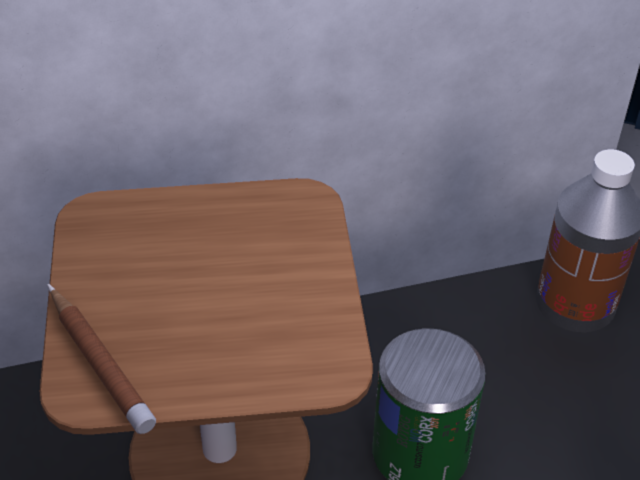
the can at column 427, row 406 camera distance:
71.7 centimeters
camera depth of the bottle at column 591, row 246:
83.5 centimeters
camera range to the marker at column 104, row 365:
62.1 centimeters
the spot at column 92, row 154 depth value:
115.8 centimeters
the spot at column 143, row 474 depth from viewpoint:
79.4 centimeters
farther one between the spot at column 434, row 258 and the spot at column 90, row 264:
the spot at column 434, row 258
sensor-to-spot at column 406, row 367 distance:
73.9 centimeters
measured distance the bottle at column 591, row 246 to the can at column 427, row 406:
21.2 centimeters
